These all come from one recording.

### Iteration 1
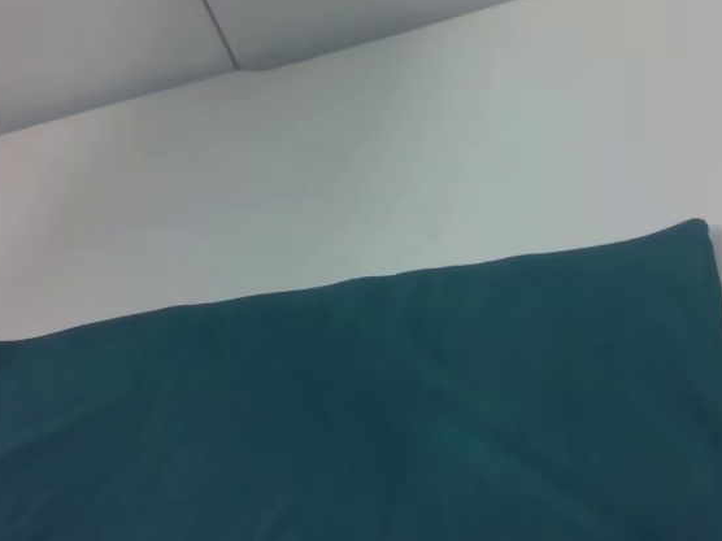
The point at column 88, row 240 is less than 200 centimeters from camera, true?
yes
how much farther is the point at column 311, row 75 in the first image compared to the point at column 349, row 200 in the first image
21.4 centimeters
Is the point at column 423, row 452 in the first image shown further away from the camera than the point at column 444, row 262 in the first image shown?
no

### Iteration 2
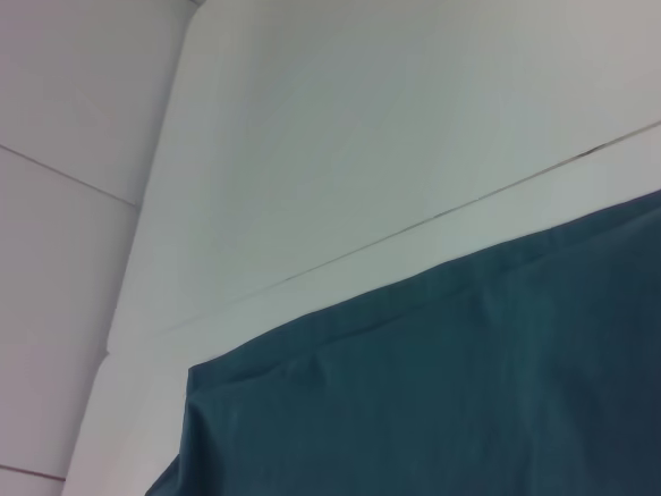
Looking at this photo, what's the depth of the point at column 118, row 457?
73.5 centimeters
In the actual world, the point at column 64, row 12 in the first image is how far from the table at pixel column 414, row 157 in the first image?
49.8 centimeters
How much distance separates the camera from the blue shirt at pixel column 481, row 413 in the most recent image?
37.3 centimeters

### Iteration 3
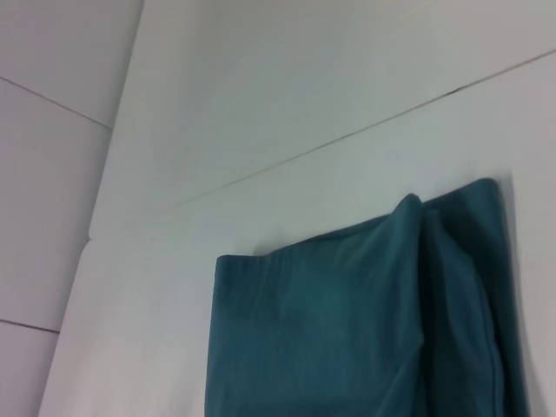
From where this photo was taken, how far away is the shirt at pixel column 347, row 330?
40.7 centimeters
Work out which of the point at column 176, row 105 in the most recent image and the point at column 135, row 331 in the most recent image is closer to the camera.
the point at column 135, row 331 in the most recent image
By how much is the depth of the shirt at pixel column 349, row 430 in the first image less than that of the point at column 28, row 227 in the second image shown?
47.1 centimeters
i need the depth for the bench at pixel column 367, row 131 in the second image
57.9 centimeters
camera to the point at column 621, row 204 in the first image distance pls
47.5 centimeters
